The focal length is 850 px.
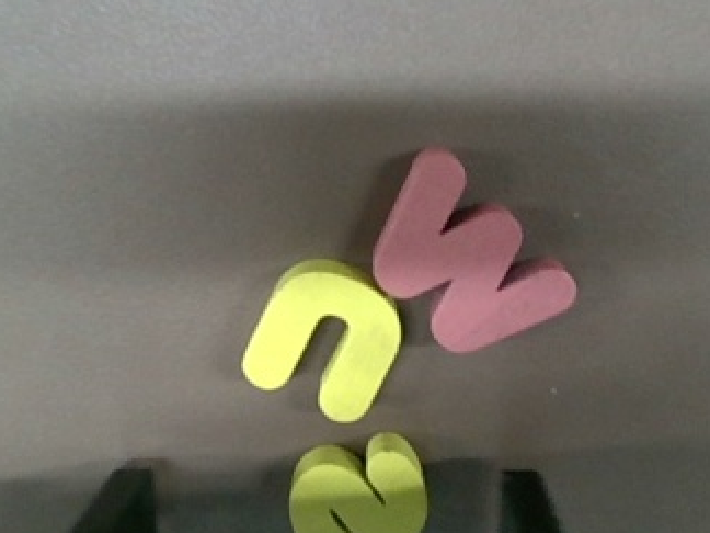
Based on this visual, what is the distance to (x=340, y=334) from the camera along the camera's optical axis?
0.15 m

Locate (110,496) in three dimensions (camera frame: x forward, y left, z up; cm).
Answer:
(15.0, 4.1, -3.9)

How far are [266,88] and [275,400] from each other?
0.06 m

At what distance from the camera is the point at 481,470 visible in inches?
6.37

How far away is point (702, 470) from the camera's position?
16.2cm

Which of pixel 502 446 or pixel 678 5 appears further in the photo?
pixel 502 446

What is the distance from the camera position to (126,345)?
15.4 centimetres

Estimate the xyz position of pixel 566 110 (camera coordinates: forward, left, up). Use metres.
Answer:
(0.143, -0.036, 0.027)

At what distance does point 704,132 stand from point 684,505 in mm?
72

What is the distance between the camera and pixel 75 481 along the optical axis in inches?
6.35

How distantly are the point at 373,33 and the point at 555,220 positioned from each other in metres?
0.04

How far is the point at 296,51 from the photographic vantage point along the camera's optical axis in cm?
13.9

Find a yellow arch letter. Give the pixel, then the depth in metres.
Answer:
[369, 345], 0.147 metres

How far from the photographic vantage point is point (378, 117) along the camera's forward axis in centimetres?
14.3

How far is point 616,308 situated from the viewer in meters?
0.15

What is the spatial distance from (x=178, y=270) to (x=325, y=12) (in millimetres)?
51
